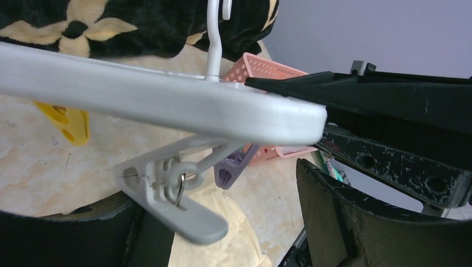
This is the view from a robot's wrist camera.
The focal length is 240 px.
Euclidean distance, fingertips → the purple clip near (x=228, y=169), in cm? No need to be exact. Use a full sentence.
Measured from the fingertips, the purple clip near (x=228, y=169) is 1cm away.
